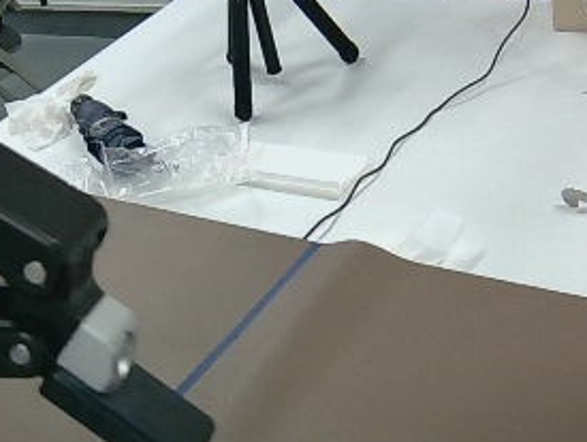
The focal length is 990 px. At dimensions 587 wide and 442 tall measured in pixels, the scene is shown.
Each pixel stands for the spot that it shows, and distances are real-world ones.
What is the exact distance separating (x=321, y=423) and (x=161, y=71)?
0.924 metres

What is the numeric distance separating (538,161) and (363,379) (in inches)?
18.12

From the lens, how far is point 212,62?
1.490 m

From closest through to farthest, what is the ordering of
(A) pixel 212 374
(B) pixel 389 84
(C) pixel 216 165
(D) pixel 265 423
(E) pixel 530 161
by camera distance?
(D) pixel 265 423 → (A) pixel 212 374 → (E) pixel 530 161 → (C) pixel 216 165 → (B) pixel 389 84

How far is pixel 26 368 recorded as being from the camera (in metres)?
0.259

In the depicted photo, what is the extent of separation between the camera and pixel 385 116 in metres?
1.241

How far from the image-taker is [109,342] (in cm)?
26.0

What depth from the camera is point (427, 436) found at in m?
0.654

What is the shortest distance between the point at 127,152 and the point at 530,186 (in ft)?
1.504

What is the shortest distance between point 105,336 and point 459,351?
0.490 metres

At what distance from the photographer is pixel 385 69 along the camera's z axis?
134.4 centimetres

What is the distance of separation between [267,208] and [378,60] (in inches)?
13.66

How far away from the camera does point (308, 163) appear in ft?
3.897

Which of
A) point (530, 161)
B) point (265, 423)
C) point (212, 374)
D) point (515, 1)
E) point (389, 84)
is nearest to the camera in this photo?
point (265, 423)

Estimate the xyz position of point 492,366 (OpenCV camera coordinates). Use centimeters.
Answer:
(13.9, 10.2, 69.5)

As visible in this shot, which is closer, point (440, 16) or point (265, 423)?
point (265, 423)

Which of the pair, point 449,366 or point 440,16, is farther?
point 440,16

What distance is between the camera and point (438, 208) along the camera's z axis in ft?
3.459

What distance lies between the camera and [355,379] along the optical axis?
71.7cm

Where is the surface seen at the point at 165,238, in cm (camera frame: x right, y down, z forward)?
(-12.2, 1.6, 94.0)

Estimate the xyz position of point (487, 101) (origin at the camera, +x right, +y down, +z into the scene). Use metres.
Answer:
(0.233, -0.143, 1.210)

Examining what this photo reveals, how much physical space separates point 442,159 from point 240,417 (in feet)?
1.686

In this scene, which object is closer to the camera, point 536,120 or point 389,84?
point 536,120
